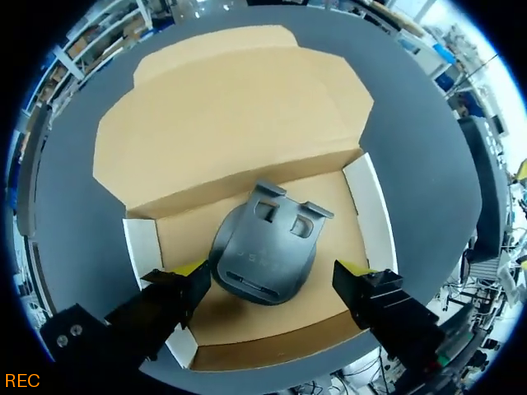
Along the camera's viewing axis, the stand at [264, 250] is 12.6 cm out.
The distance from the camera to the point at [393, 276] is 6.8 cm.
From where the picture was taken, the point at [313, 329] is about 12.8 cm away.
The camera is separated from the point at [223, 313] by 13.2 cm.
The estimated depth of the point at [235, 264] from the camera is 12.4 cm.
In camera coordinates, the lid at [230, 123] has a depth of 11.5 cm.
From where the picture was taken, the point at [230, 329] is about 13.0 cm away.
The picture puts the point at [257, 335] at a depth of 13.0 cm.
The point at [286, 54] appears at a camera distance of 13.0 cm.
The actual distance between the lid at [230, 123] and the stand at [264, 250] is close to 9.7 cm.
